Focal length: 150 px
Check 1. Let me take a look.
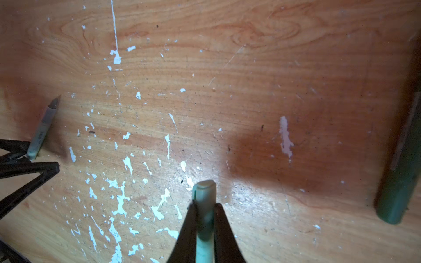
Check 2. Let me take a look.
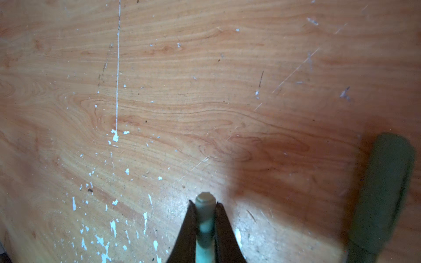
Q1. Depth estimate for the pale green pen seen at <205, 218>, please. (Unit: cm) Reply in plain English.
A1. 8.3 cm from the camera.

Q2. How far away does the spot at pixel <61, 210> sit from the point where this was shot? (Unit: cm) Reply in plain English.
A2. About 24.4 cm from the camera.

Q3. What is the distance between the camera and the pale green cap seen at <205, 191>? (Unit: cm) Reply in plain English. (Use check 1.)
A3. 8.6 cm.

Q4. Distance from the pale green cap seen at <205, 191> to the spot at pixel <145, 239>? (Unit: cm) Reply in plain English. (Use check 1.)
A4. Straight line: 13.8 cm.

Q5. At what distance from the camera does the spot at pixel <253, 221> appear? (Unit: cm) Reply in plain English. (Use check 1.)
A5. That's 12.4 cm.

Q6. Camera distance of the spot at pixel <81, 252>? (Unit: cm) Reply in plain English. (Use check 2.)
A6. The camera is 21.6 cm from the spot at pixel <81, 252>.

